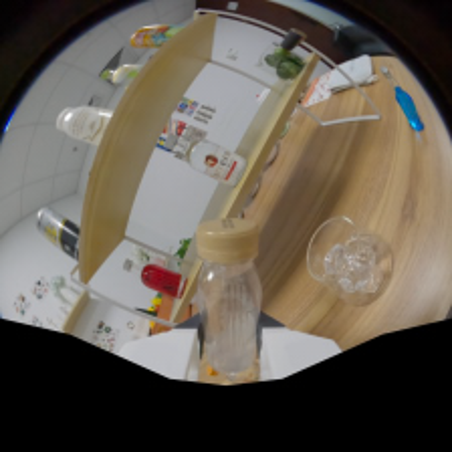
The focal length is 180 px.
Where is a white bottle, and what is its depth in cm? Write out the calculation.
Pixel: (227, 166)
Endpoints: (204, 172), (217, 146)
Apparent size = sqrt((217 - 204)^2 + (172 - 146)^2) = 29 px
Actual size ≈ 3.2 cm
Distance from the camera = focal length * actual size / apparent size = 180 * 3.2 / 29 = 19.9 cm
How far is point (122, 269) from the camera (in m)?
1.242
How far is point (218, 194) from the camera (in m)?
0.297
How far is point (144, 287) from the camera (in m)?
1.210
